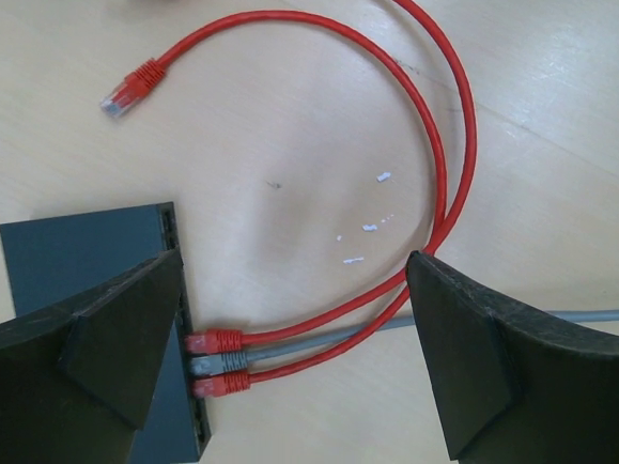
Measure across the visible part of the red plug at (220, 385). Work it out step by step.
Physical size ≈ 3.5 cm
Endpoints: (192, 392), (249, 379)
Size in the image = √((249 - 192)² + (392 - 379)²) = 58 px
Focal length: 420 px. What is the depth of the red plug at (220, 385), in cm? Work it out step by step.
Depth = focal length · physical size / size in the image = 420 · 3.5 / 58 = 25.3 cm
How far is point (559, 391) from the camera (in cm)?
6.3
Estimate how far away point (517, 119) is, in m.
0.247
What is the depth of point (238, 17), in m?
0.250
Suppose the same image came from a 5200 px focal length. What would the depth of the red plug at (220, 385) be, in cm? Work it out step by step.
Depth = focal length · physical size / size in the image = 5200 · 3.5 / 58 = 313.8 cm
